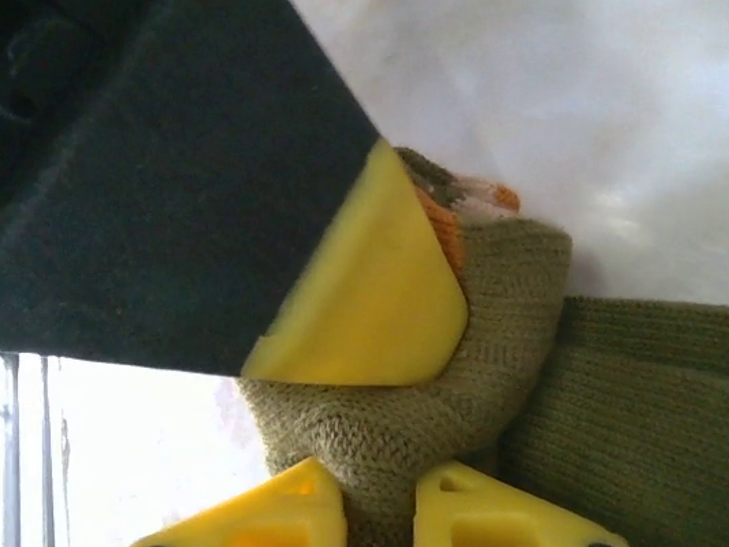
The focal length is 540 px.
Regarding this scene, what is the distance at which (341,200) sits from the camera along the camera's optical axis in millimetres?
71

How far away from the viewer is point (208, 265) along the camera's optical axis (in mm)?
64

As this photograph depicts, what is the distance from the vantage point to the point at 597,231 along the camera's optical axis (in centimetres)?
10.7

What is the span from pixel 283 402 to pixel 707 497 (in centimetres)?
6.8

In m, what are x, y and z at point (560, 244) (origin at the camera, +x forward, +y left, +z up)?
(0.095, -0.035, 0.005)

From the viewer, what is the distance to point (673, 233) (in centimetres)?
9.8

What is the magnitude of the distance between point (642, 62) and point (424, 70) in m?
0.056

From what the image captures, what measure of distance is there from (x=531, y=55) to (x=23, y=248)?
0.373 feet

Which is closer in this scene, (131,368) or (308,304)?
(308,304)

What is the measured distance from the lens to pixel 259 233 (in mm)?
67

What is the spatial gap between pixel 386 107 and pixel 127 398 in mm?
141

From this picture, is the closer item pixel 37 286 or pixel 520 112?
pixel 37 286

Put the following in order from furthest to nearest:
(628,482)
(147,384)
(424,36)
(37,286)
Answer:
(147,384), (424,36), (628,482), (37,286)

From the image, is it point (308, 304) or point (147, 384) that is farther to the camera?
point (147, 384)

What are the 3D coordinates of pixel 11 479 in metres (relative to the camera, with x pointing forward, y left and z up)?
(0.246, 0.164, -0.096)

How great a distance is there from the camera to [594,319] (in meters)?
0.098

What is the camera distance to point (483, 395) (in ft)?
0.288

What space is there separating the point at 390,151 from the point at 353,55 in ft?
0.346

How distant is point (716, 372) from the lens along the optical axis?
3.32 inches

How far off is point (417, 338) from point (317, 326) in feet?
0.061

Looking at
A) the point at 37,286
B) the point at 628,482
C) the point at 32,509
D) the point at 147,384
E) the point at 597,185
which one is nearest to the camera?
the point at 37,286

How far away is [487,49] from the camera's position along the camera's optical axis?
13.4 cm

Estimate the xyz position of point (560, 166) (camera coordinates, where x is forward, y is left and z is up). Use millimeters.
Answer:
(115, -42, 23)
